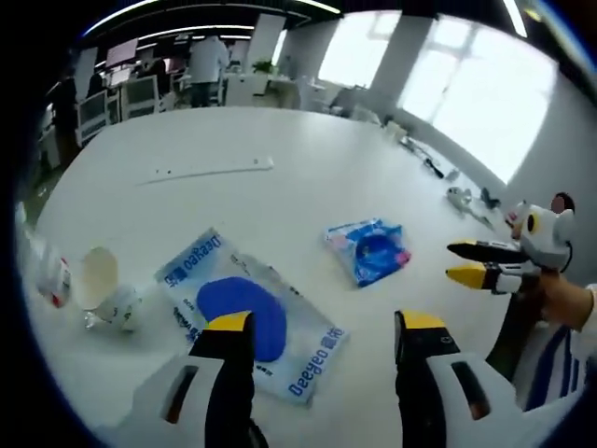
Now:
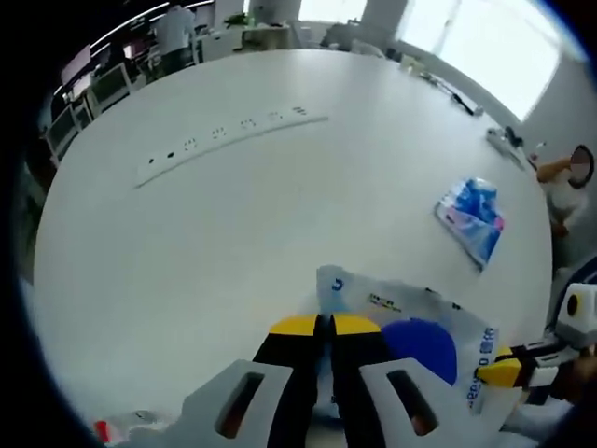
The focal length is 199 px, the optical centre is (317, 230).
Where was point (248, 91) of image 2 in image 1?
[235, 140]
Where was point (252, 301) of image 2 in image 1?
[178, 248]
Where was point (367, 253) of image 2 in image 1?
[249, 245]
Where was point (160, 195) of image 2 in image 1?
[158, 190]
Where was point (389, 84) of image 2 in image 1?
[356, 147]
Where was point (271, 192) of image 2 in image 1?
[213, 203]
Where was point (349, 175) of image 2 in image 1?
[264, 203]
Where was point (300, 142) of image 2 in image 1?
[246, 180]
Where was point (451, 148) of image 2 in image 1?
[383, 199]
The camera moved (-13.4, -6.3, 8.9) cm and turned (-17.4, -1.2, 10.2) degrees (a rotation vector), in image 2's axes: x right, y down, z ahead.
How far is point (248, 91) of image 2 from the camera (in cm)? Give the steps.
Match in image 1: (235, 140)
Lens distortion: too large to triangulate
Estimated depth: about 29.3 cm
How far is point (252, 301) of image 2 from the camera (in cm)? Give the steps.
Match in image 1: (178, 248)
Lens distortion: too large to triangulate
Estimated depth: about 13.7 cm
